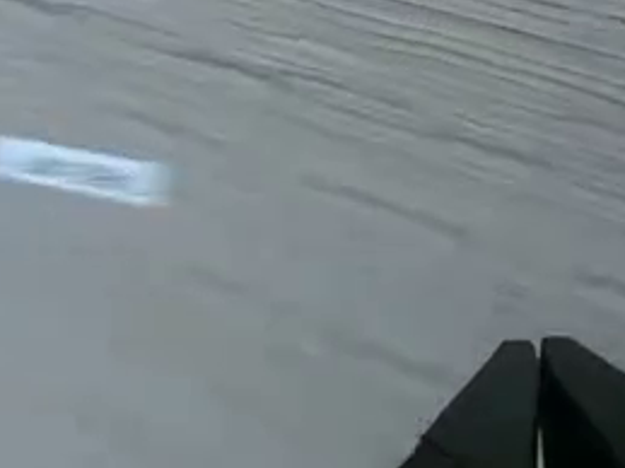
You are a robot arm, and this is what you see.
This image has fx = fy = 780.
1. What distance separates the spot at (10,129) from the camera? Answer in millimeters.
The depth is 188 mm.
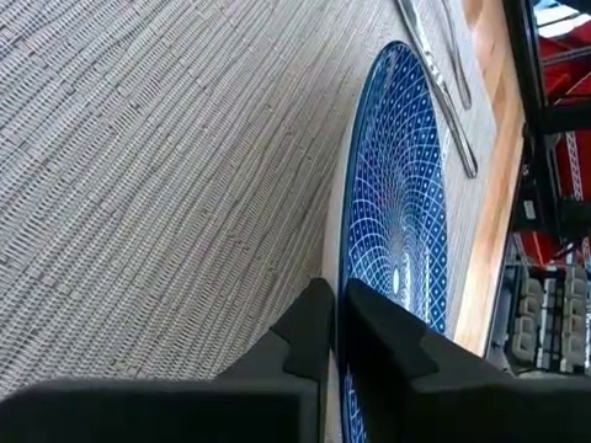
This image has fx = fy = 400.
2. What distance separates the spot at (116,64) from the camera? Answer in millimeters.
The depth is 124 mm.
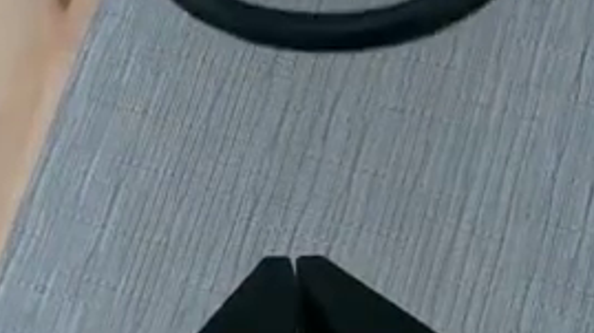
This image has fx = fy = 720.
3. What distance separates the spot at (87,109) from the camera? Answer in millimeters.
The depth is 337 mm.
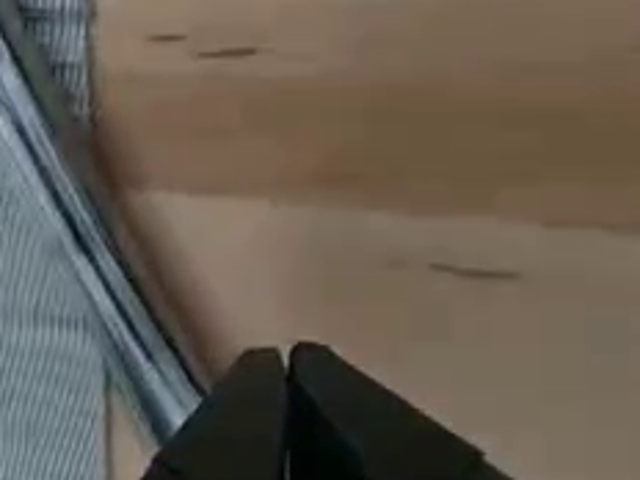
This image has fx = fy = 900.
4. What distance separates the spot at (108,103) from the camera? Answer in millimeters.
The depth is 108 mm.
